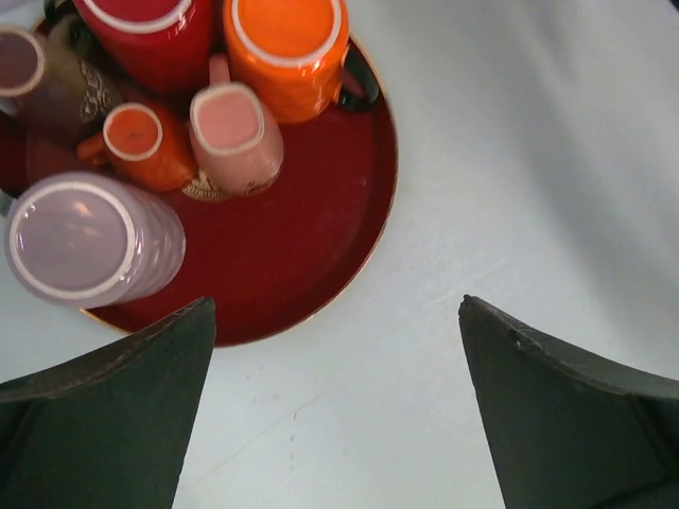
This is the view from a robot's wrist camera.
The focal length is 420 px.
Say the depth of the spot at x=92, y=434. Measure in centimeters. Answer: 7.7 cm
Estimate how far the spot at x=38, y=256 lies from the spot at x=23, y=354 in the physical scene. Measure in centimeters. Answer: 13.4 cm
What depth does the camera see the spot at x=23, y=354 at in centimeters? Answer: 32.2 cm
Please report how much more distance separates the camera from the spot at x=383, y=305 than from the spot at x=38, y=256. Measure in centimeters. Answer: 11.8 cm
